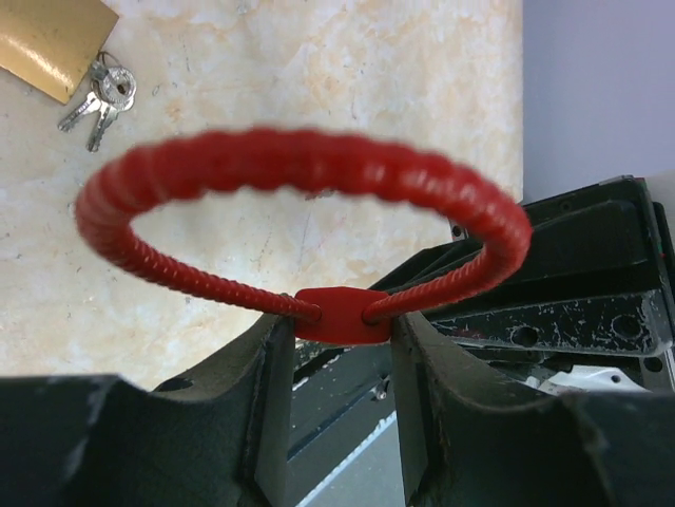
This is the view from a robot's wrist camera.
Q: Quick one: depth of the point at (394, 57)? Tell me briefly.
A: About 39.2cm.
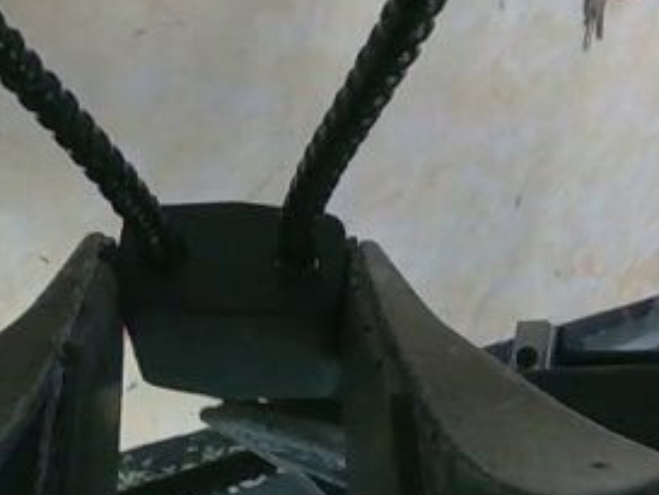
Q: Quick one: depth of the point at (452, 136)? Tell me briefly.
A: About 41.2cm.
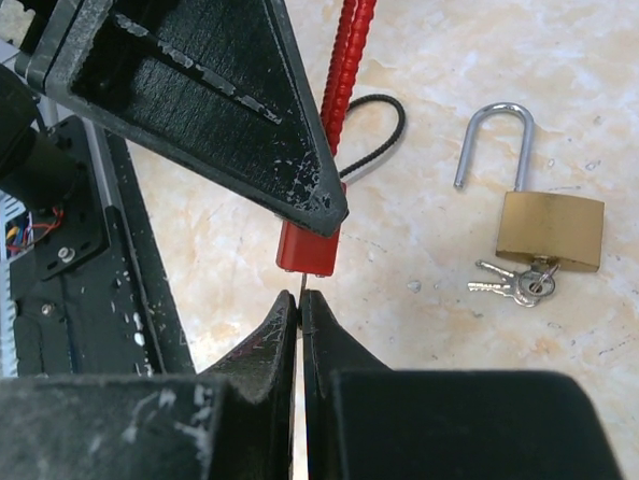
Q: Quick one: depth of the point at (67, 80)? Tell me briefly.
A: About 9.6cm.
